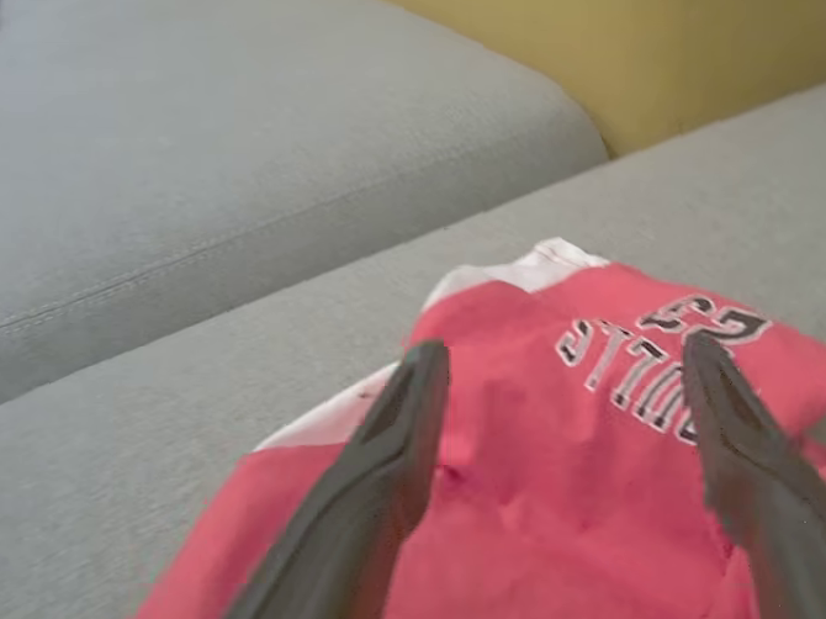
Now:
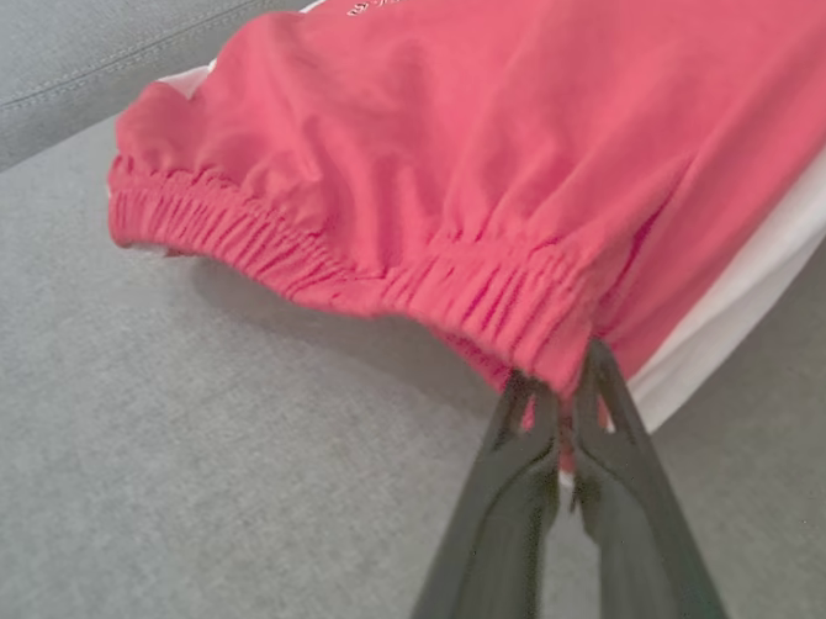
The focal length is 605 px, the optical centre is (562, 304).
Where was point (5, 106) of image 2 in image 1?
out of view
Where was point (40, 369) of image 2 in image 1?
out of view
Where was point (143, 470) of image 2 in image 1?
out of view
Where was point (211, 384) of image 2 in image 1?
out of view
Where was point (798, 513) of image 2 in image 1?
out of view
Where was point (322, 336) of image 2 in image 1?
out of view
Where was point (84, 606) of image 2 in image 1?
out of view
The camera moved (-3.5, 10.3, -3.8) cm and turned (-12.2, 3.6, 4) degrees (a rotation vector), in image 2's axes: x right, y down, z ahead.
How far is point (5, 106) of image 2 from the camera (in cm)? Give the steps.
In image 1: out of view, so can't triangulate
Depth ≈ 38.3 cm
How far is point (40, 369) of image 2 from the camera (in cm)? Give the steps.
In image 1: out of view, so can't triangulate
Depth ≈ 18.5 cm
